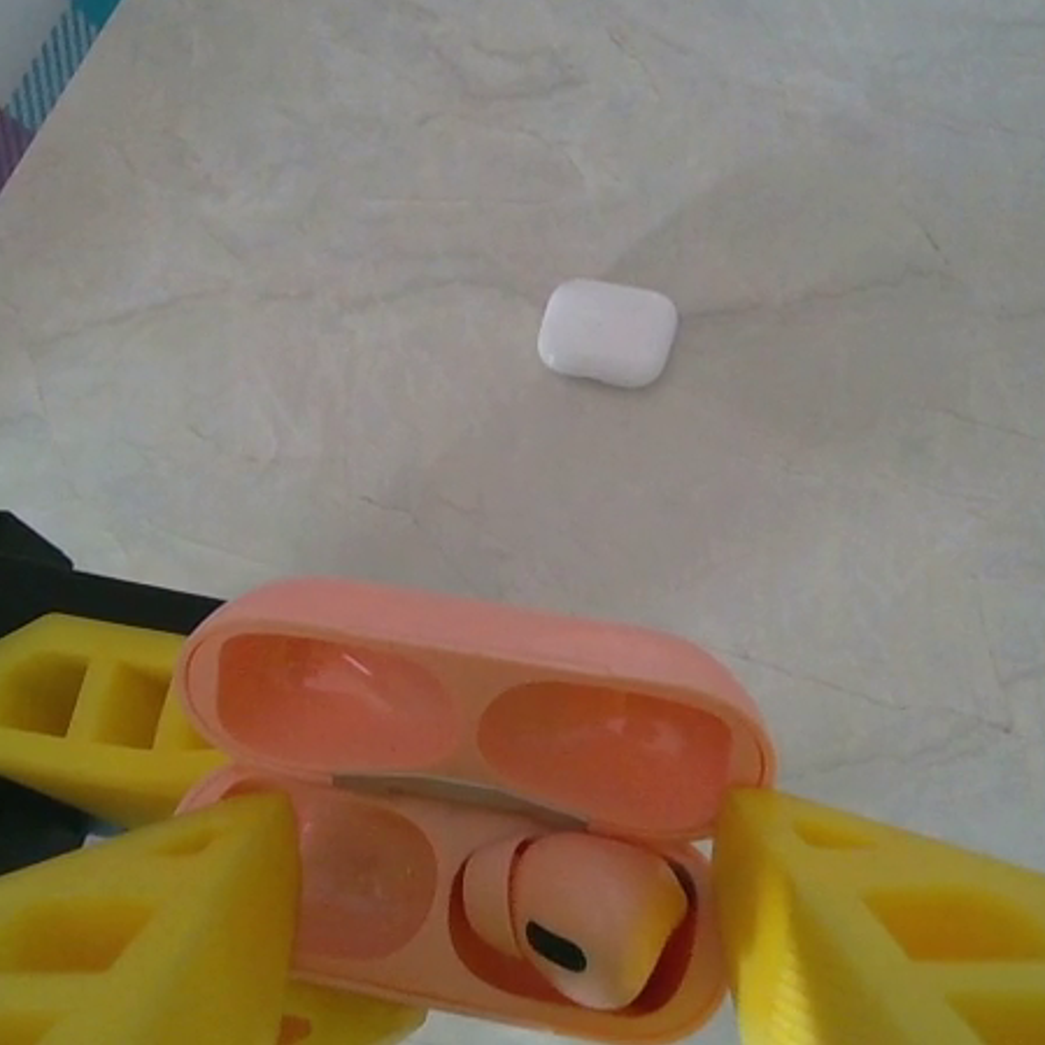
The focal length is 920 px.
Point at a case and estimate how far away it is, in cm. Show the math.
Pixel: (429, 729)
Edges: (422, 1004), (496, 606)
Apparent span = √((496 - 422)² + (1004 - 606)²) = 405 px
Actual span ≈ 4.0 cm
Depth = focal length × actual span / apparent span = 920 × 4.0 / 405 = 9.1 cm
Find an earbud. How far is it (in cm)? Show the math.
Pixel: (583, 904)
Edges: (477, 849), (661, 954)
Apparent span = √((661 - 477)² + (954 - 849)²) = 212 px
Actual span ≈ 2.0 cm
Depth = focal length × actual span / apparent span = 920 × 2.0 / 212 = 8.7 cm
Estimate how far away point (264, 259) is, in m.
0.50
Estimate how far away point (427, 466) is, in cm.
43.7
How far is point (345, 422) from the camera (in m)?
0.46
